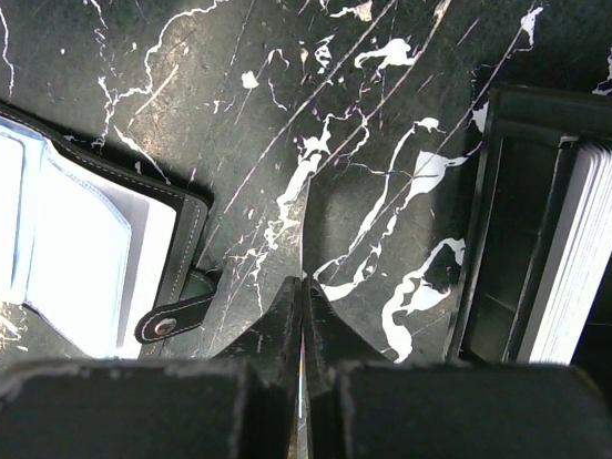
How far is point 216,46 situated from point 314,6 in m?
0.04

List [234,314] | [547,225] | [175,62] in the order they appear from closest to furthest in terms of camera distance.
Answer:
[547,225] → [175,62] → [234,314]

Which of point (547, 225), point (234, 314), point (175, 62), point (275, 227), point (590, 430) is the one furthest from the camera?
point (234, 314)

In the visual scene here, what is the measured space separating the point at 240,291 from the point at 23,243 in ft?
0.34

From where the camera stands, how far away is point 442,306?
0.20m

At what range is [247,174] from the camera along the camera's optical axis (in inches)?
7.32

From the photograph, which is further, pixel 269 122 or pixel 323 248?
pixel 323 248

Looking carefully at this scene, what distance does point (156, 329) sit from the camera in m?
0.18

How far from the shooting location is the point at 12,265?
0.684 ft

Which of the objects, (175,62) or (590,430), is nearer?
(590,430)

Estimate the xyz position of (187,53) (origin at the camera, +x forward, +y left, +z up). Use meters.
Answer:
(0.167, 0.045, 0.067)

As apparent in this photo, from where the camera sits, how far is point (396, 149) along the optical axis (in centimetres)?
17.5

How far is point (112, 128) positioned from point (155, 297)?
75mm

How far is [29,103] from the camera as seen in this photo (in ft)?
0.60

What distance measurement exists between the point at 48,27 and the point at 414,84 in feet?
0.47

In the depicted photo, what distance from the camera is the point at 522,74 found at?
0.16 meters

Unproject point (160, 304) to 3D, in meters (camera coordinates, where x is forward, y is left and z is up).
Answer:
(0.197, 0.066, -0.034)

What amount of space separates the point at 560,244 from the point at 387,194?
7.1 cm

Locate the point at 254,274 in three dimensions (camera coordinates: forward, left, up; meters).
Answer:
(0.208, 0.025, -0.021)

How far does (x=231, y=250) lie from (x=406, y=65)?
0.359 feet

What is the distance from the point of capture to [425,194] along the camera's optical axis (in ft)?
0.60

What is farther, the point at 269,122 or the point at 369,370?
the point at 269,122

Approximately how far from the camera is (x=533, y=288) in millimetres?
143
